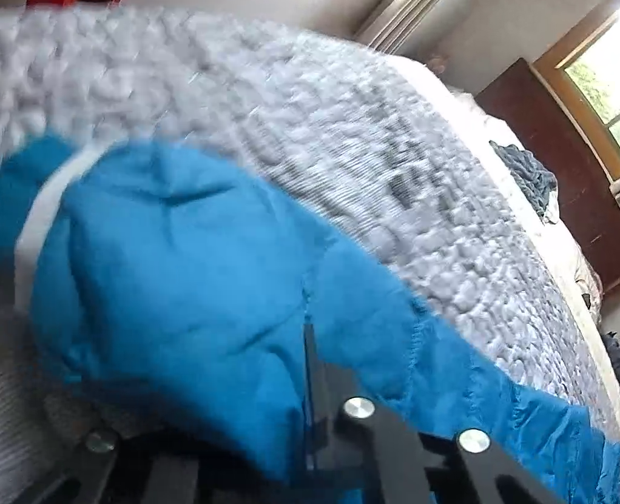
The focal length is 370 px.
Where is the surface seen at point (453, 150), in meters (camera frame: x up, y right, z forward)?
(0.140, 0.201, 0.480)

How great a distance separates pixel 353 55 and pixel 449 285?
0.334m

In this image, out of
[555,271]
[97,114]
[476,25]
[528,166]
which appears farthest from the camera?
[476,25]

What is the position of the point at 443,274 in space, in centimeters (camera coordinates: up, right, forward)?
(-1.9, 11.1, 29.6)

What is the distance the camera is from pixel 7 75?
14.3 cm

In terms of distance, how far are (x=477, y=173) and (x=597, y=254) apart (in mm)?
2474

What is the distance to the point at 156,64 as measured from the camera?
21.9 cm

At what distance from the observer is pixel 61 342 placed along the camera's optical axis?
0.076 m

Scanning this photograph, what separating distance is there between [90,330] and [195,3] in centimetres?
130.0

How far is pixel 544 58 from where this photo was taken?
2.054 m

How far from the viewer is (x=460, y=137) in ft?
1.762

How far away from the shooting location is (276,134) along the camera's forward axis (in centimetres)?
25.4

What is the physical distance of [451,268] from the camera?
30.8cm

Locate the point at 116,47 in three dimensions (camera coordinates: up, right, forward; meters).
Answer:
(0.143, -0.132, 0.205)

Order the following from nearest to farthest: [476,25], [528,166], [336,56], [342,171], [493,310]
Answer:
[342,171] < [493,310] < [336,56] < [528,166] < [476,25]

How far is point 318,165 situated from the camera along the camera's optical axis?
26.4 centimetres

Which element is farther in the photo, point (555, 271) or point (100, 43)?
point (555, 271)

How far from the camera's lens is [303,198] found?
23.5 cm

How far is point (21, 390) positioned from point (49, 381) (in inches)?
0.48

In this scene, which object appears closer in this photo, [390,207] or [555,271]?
[390,207]

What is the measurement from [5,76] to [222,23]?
0.220 metres

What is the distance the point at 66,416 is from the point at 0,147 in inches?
5.04

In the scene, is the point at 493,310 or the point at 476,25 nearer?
the point at 493,310
